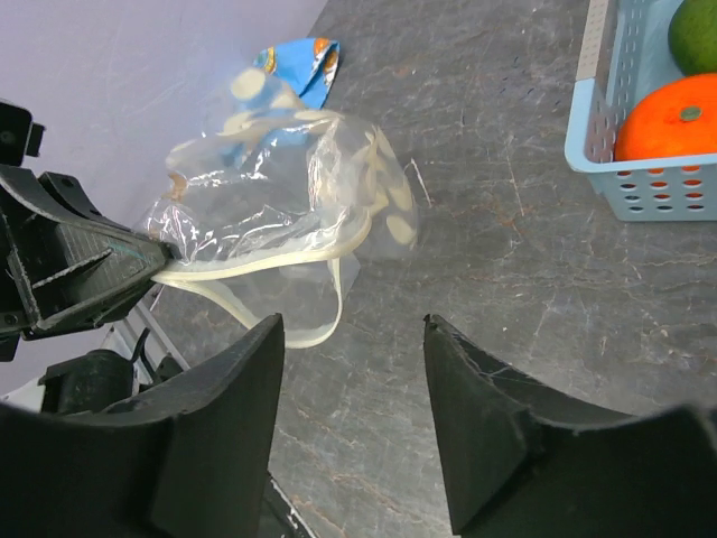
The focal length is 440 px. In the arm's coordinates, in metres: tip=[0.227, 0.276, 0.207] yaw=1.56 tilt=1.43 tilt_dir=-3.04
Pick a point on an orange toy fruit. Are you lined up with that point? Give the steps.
Orange toy fruit: pixel (673, 122)
Spot straight below the gripper: (534, 408)
Offset right in the picture: about 0.122 m
Offset up in the picture: about 0.131 m
Picture right, in the arm's axes = (cos(yaw), sin(yaw)) = (cos(1.56), sin(1.56)) = (0.011, 1.000)
Picture up, in the arm's axes = (-sin(yaw), cos(yaw)) = (-1.000, 0.011)
Move = offset right * picture right + offset up * picture up = 0.122 * (0.011, 1.000) + 0.131 * (-1.000, 0.011) = (-0.130, 0.123) m
Goal = tip + move = (0.227, 0.276) + (-0.130, 0.123) = (0.097, 0.399) m
Length of the move = sqrt((-0.130)^2 + 0.123^2) = 0.179 m
Lined up (within 0.02 m)? 0.179 >= 0.02, so no
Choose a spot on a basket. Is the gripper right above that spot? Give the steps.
Basket: pixel (625, 58)
Spot straight below the gripper: (534, 408)
Offset right in the picture: about 0.117 m
Offset up in the picture: about 0.215 m
Picture right, in the arm's axes = (cos(yaw), sin(yaw)) = (cos(1.56), sin(1.56)) = (0.011, 1.000)
Picture up, in the arm's axes = (-sin(yaw), cos(yaw)) = (-1.000, 0.011)
Move = offset right * picture right + offset up * picture up = 0.117 * (0.011, 1.000) + 0.215 * (-1.000, 0.011) = (-0.214, 0.119) m
Goal = tip + move = (0.227, 0.276) + (-0.214, 0.119) = (0.013, 0.395) m
Length of the move = sqrt((-0.214)^2 + 0.119^2) = 0.245 m
Lined up (within 0.02 m)? 0.245 >= 0.02, so no
